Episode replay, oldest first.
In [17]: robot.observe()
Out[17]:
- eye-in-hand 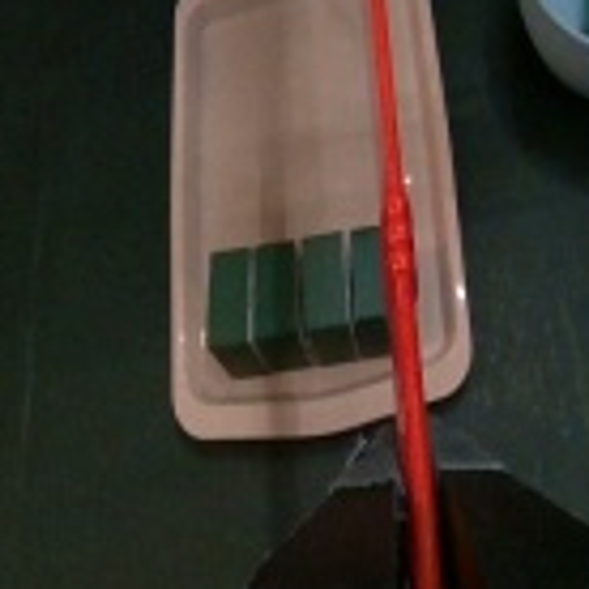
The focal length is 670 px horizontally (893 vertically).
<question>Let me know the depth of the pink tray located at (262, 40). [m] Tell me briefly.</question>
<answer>0.41m, roughly.</answer>
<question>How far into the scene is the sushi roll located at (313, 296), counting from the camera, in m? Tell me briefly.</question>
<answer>Somewhere near 0.31m.</answer>
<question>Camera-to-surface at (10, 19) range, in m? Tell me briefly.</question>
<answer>0.47m or so.</answer>
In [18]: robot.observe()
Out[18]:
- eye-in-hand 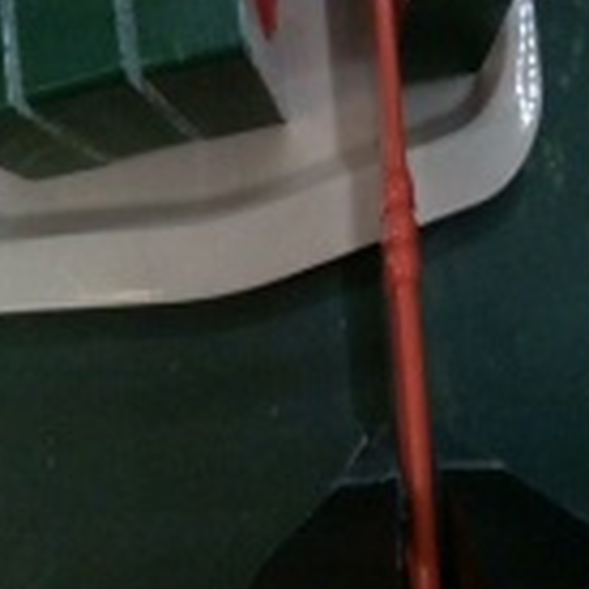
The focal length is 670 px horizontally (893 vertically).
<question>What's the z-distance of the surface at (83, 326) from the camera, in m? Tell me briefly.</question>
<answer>It's roughly 0.17m from the lens.</answer>
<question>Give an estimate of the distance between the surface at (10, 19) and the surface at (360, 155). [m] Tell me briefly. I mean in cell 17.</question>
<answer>The distance is about 0.25m.</answer>
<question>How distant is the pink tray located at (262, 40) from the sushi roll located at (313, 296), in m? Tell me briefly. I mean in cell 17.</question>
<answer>Around 0.15m.</answer>
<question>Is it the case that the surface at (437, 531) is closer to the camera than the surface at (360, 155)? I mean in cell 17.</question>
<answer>Yes.</answer>
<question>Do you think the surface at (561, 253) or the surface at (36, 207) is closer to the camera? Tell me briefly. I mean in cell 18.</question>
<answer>The nearer one is the surface at (561, 253).</answer>
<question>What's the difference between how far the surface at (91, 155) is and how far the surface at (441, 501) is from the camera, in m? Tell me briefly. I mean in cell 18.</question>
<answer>It's 0.06m deeper.</answer>
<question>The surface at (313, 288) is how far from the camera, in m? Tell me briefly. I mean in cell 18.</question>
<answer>Roughly 0.16m from the viewpoint.</answer>
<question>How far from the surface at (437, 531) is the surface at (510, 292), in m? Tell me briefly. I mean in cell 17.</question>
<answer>0.24m</answer>
